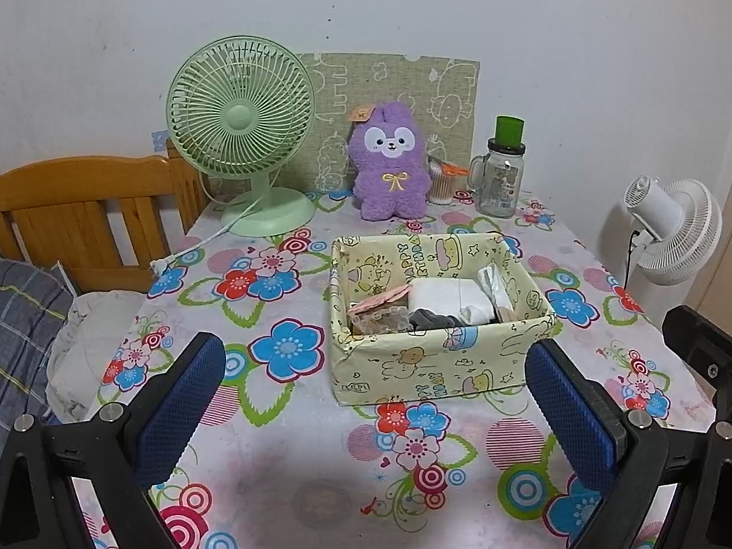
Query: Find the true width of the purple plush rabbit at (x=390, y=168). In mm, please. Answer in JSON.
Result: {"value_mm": 135}
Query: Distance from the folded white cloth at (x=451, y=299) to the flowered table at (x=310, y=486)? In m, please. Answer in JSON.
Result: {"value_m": 0.227}
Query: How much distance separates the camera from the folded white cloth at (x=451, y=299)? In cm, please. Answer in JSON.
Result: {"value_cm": 36.2}
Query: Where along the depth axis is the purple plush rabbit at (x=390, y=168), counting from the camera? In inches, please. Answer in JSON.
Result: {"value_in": 24.2}
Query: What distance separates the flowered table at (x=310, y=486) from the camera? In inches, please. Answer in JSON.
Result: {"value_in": 9.3}
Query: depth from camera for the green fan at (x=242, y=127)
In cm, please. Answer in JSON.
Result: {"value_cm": 45.2}
